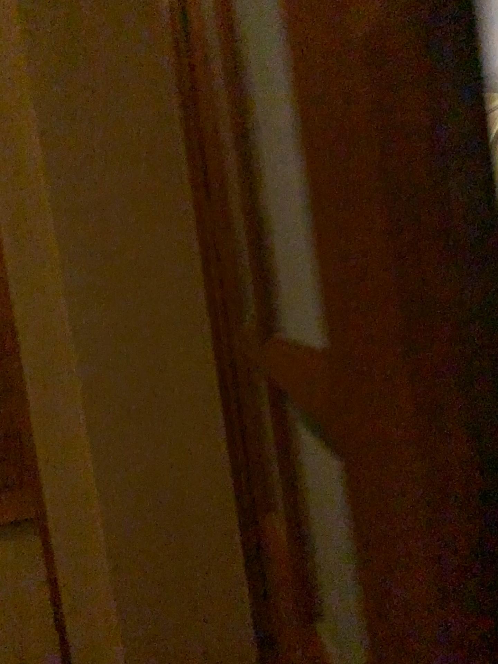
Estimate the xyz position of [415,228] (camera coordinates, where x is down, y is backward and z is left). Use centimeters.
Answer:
(-4, -25, -8)

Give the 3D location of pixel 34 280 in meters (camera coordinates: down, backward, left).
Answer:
(-0.12, -1.47, 0.57)

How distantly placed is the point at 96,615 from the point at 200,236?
110 cm

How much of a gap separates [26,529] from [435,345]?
1.90 m

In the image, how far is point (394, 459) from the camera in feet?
0.73

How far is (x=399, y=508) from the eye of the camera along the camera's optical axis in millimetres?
214

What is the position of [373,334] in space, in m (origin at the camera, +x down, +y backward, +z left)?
(0.00, -0.25, -0.06)

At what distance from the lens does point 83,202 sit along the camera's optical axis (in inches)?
52.5

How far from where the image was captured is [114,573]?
1390 millimetres

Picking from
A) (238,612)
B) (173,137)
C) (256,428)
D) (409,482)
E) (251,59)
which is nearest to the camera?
(409,482)

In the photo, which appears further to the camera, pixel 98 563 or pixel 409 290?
pixel 98 563

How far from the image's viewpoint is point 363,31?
0.66 feet

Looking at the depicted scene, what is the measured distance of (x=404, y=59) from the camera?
0.24 metres

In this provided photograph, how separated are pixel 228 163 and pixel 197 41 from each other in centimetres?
30

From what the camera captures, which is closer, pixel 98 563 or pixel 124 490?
pixel 124 490

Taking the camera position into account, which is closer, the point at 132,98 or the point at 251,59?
the point at 251,59

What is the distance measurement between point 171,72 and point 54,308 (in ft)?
2.15

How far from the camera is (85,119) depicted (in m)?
1.33

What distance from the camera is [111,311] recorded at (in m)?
1.35

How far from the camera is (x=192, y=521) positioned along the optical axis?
1.39 meters

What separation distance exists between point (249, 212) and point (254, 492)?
0.55 m

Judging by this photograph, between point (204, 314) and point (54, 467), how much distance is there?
0.63 m

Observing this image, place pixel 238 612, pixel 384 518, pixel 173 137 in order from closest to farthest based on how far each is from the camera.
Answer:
pixel 384 518 < pixel 173 137 < pixel 238 612
